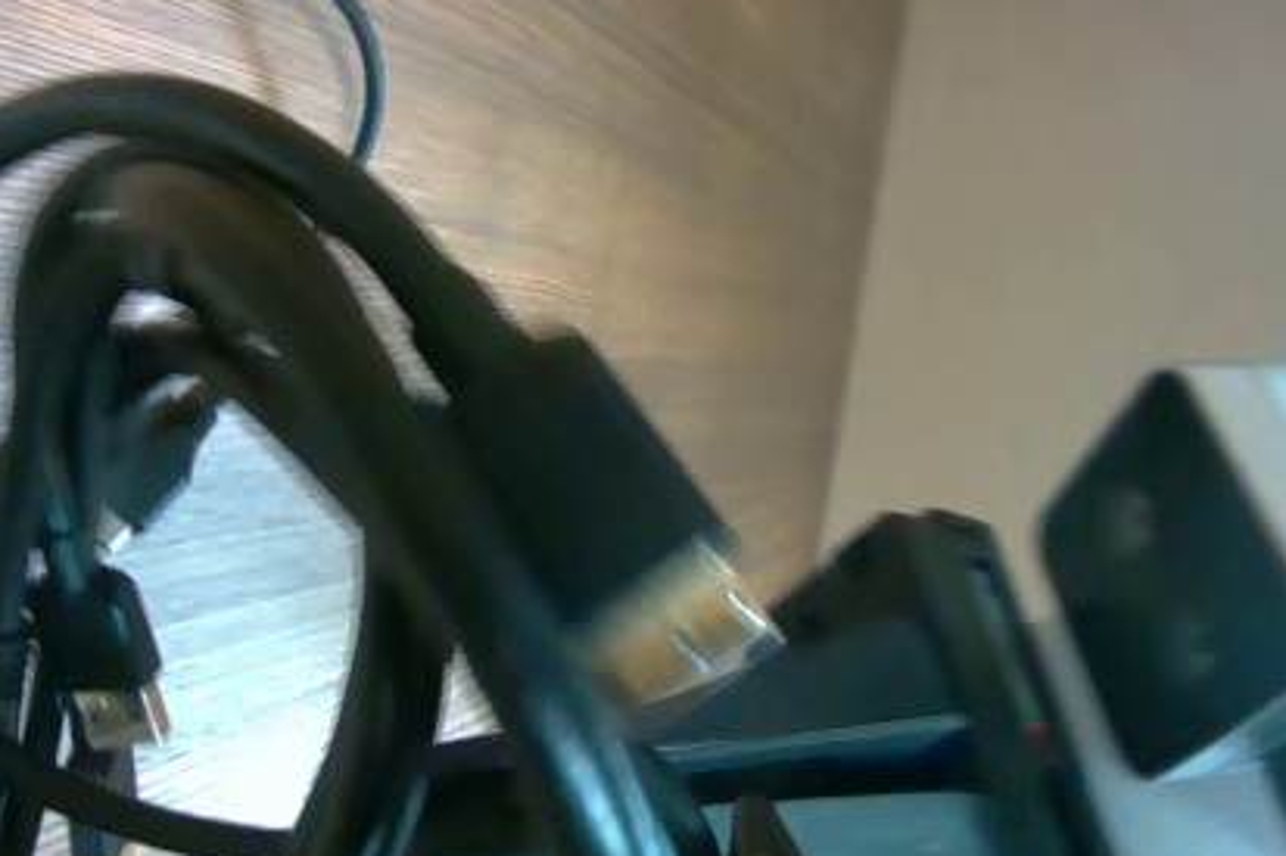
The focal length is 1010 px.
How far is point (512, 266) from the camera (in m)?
0.424
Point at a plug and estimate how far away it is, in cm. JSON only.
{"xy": [618, 530], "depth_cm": 7.6}
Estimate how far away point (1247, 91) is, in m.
0.776
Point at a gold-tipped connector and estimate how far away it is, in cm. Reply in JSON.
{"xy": [686, 627], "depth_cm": 7.7}
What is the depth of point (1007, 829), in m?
0.141
